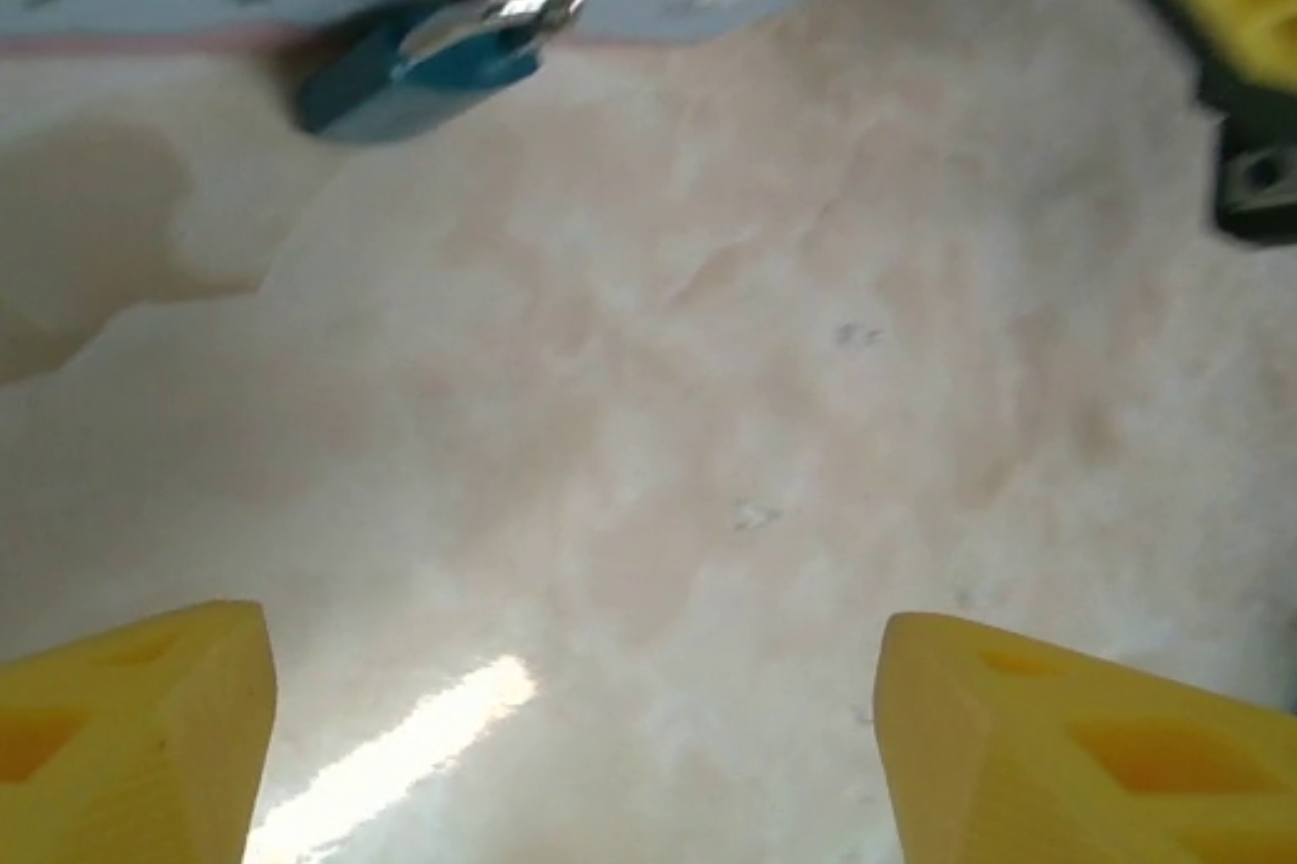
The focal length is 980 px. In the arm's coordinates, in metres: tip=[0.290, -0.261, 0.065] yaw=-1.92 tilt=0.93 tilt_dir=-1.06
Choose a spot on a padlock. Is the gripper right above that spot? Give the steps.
Padlock: pixel (424, 73)
Where the gripper would land: (326, 609)
Gap right in the picture ≈ -0.005 m, ignoring height (the point only appears right of the landing spot because of the viewpoint)
Gap up in the picture ≈ 0.066 m
Picture right, in the arm's axes = (cos(yaw), sin(yaw)) = (cos(-1.92), sin(-1.92)) = (-0.342, -0.940)
Picture up, in the arm's axes = (-sin(yaw), cos(yaw)) = (0.940, -0.342)
Move = gap right · picture right + gap up · picture up = -0.005 · (-0.342, -0.940) + 0.066 · (0.940, -0.342) = (0.064, -0.018) m
Goal = tip + move = (0.290, -0.261) + (0.064, -0.018) = (0.354, -0.279) m
Length of the move = √(0.064² + (-0.018)²) = 0.066 m
Lined up (within 0.02 m)? 0.066 ≥ 0.02, so no
